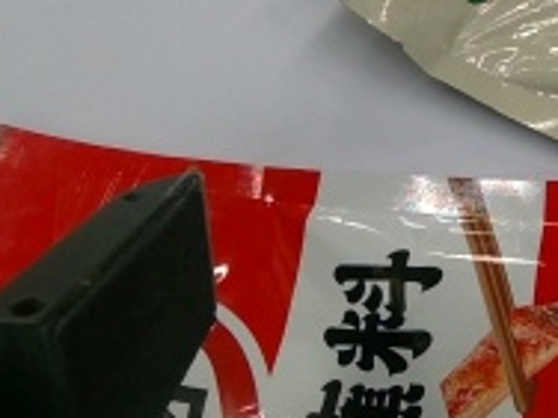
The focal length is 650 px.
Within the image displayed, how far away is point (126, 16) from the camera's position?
229 millimetres

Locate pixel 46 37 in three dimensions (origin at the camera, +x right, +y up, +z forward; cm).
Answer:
(-7.7, 5.9, 23.6)

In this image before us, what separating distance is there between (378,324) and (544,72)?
7.8 cm

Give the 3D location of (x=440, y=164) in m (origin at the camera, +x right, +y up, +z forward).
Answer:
(0.042, 0.012, 0.165)

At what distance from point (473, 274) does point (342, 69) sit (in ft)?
0.26

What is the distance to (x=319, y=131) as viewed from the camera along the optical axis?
0.599ft

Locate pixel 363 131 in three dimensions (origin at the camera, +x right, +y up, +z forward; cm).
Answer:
(2.4, 2.1, 17.8)

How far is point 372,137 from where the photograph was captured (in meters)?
0.18

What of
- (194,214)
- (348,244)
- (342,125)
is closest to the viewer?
(194,214)

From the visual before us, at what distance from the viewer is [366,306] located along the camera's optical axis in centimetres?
14.6

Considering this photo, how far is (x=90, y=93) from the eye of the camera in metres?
0.22

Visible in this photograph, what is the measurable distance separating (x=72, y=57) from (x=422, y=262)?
143 mm

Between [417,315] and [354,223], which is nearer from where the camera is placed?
[417,315]

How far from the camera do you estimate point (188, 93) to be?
20.4 cm

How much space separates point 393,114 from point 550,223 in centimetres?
5.8

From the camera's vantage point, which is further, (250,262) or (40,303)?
(250,262)

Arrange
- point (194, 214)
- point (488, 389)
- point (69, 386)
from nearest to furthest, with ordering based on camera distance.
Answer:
point (69, 386), point (194, 214), point (488, 389)

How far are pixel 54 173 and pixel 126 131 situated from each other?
25 mm

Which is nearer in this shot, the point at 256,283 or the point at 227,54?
the point at 256,283

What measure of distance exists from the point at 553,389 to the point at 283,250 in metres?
0.07

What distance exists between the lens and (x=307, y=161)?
179 mm

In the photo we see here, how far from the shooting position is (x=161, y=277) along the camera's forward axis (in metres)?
0.09

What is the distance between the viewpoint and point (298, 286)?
6.19 inches
